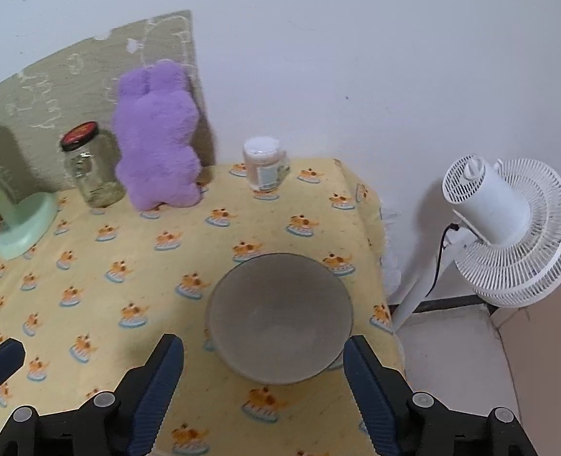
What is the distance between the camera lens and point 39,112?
1.255 ft

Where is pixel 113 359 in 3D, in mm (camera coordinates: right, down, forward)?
(-190, 146, 277)

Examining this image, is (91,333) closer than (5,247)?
Yes

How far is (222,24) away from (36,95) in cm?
34.8

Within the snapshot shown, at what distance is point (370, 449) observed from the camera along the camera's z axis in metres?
0.214

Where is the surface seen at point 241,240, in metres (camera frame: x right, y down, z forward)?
(-0.051, 0.016, 0.393)

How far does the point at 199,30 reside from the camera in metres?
0.353

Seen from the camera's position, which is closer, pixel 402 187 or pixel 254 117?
pixel 254 117

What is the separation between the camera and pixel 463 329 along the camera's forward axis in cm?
100.7

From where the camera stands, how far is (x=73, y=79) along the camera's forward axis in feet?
1.189

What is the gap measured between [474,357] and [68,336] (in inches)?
50.26

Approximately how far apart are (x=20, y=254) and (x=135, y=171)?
0.952 feet

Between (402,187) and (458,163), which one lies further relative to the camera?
(402,187)

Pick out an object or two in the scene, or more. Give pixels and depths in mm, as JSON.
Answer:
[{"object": "bowl", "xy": [278, 317], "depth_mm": 287}]

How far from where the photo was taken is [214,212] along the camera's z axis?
43.2 centimetres

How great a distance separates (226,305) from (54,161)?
497mm

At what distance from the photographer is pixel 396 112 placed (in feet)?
1.537

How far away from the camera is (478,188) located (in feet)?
1.203
